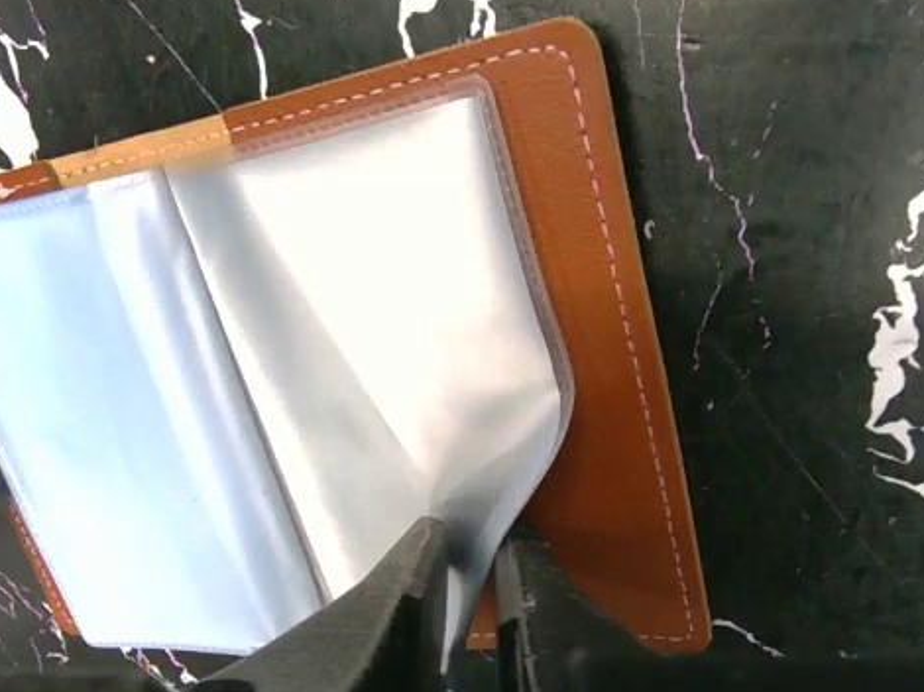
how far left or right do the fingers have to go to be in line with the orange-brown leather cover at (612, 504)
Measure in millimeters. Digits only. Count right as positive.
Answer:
24
